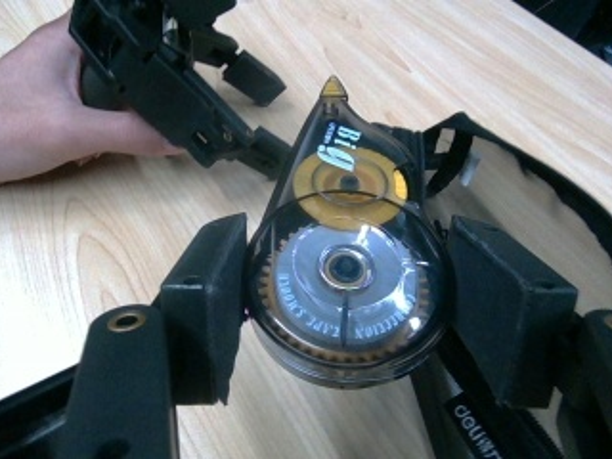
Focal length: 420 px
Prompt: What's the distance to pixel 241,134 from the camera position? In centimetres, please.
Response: About 22.0cm

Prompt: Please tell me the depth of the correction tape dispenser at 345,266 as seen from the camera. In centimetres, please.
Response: About 9.0cm

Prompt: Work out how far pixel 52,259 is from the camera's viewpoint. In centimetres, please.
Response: About 21.9cm

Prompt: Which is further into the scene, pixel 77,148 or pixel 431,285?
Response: Pixel 77,148

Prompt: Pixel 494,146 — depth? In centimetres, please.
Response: About 20.4cm

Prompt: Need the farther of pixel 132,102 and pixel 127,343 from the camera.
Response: Pixel 132,102

